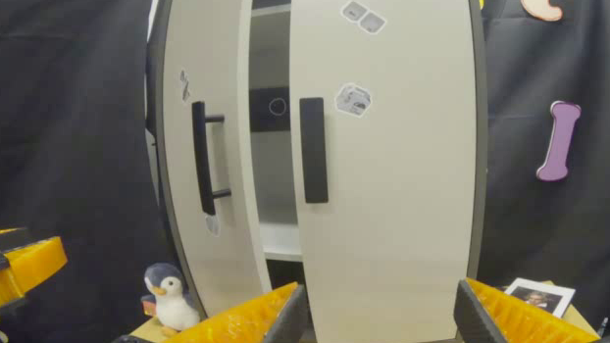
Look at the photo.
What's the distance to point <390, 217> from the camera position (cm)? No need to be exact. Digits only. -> 41
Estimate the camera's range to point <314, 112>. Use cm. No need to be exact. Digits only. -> 37
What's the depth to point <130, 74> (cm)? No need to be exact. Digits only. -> 105
